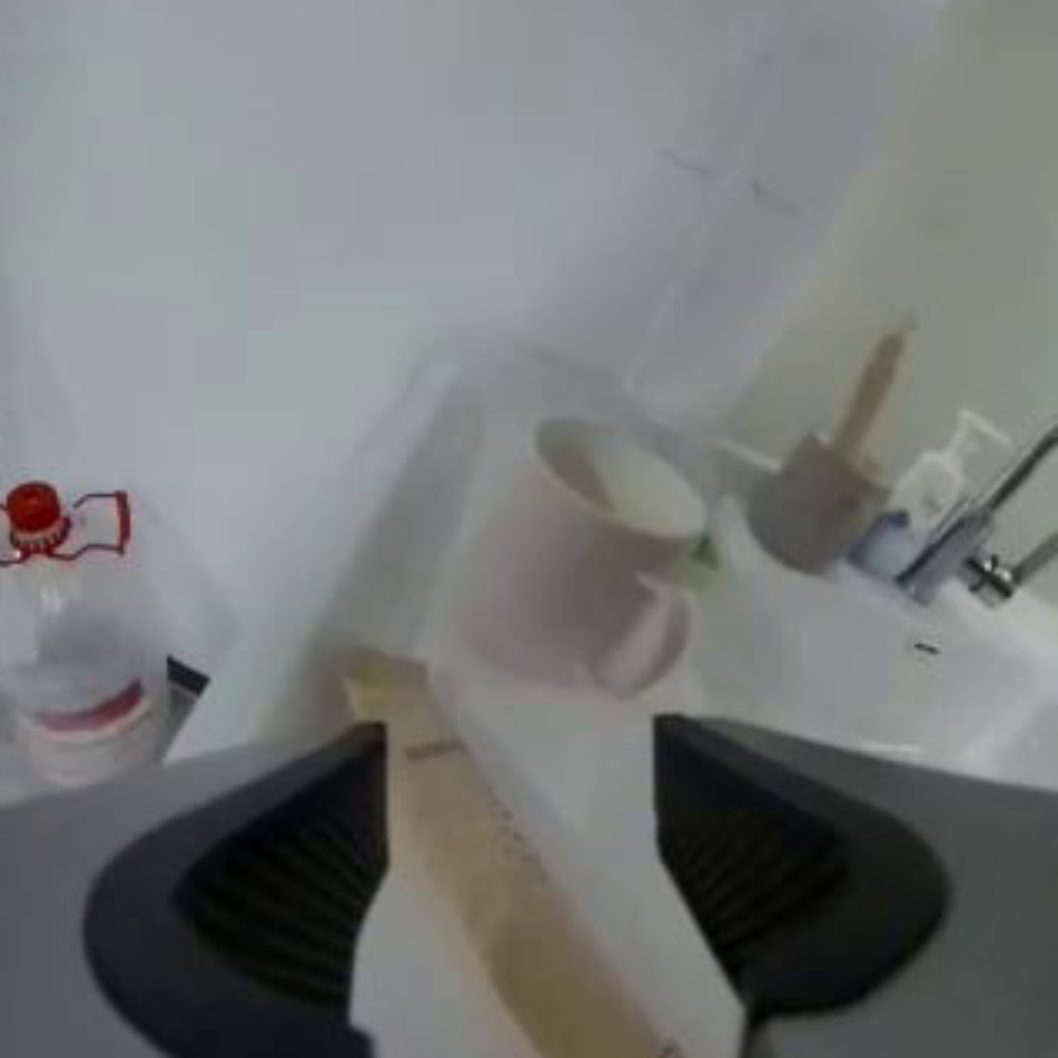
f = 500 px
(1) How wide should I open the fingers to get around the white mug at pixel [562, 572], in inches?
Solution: It measures about 3.0 inches.
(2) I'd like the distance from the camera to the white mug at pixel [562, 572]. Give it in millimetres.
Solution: Estimated at 184 millimetres.
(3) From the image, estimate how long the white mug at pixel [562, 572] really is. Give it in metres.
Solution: Best guess, 0.110 metres.
